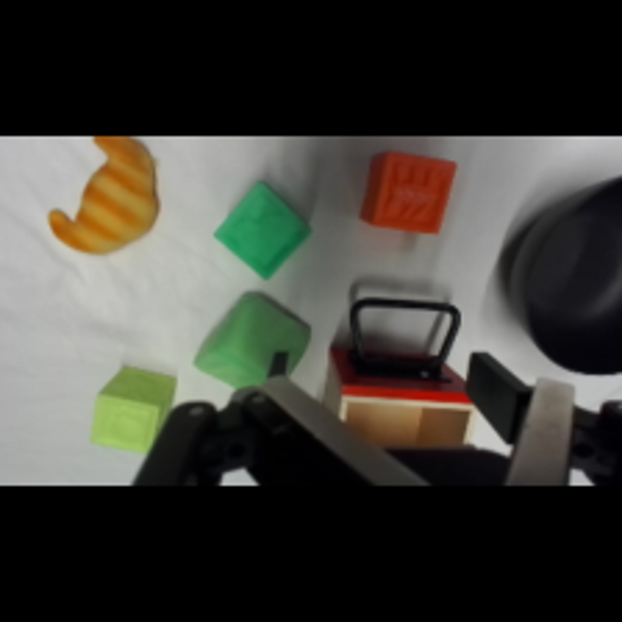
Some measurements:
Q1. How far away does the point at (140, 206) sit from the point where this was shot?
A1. approx. 28.6 cm

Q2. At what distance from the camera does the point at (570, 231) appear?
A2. approx. 32.5 cm

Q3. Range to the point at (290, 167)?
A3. approx. 29.9 cm

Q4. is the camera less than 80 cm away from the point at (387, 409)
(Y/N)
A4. Y

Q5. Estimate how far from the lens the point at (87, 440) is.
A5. approx. 37.9 cm

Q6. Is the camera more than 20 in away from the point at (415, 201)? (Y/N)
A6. N

